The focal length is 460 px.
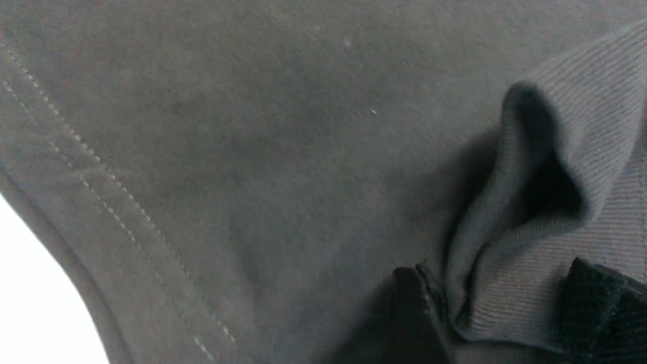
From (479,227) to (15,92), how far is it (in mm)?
132

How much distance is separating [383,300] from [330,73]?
6.6 centimetres

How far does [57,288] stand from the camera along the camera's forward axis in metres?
0.127

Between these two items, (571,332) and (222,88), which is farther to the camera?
(222,88)

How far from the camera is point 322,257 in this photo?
0.125 metres

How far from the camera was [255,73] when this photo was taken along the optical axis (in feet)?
0.426

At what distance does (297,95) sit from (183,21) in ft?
0.125

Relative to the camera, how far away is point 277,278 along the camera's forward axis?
124mm

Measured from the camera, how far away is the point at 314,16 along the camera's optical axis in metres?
0.131

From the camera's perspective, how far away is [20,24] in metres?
0.129

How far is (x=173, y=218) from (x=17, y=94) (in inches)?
2.16

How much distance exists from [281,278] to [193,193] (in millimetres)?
34

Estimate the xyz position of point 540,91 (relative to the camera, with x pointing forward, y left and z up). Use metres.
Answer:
(0.101, -0.047, 0.021)

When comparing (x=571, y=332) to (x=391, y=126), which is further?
(x=391, y=126)

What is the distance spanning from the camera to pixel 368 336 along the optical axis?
126 millimetres

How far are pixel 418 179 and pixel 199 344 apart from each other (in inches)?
2.92

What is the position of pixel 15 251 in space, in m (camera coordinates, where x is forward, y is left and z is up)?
(0.127, 0.086, -0.018)

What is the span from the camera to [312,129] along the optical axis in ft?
0.424

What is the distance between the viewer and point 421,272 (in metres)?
0.112

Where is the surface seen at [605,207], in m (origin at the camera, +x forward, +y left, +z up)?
(0.125, -0.076, -0.005)
